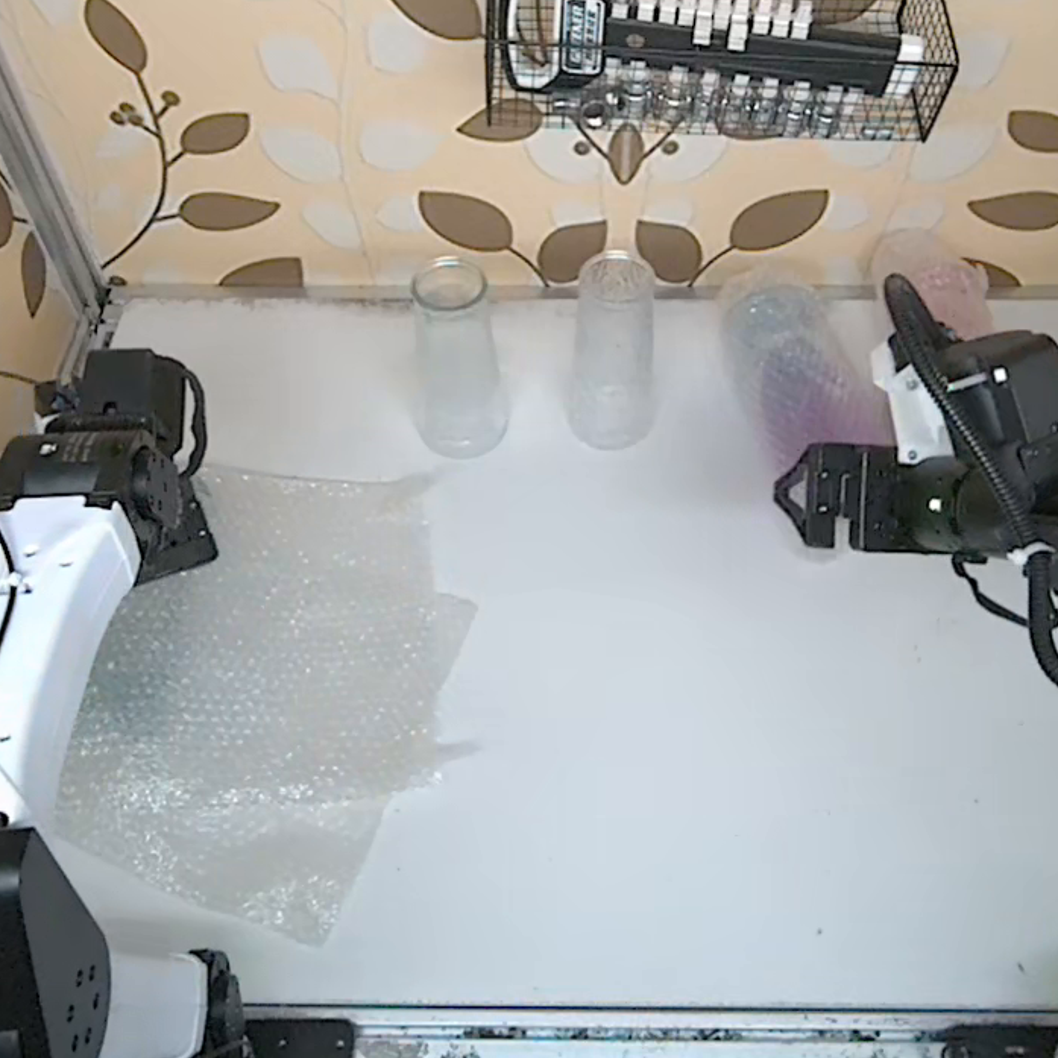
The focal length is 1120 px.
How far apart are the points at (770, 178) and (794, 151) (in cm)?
3.6
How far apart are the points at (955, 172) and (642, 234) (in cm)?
32.7
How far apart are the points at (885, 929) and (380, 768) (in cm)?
39.8
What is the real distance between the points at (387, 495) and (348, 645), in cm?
15.7
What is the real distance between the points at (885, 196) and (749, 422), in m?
0.297
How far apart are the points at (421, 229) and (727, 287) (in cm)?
33.4
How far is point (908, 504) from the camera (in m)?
0.677
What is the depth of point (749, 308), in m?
1.097
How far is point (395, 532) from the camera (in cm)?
102.6
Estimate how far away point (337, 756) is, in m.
0.888
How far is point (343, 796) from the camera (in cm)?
87.0
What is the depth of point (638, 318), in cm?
98.7
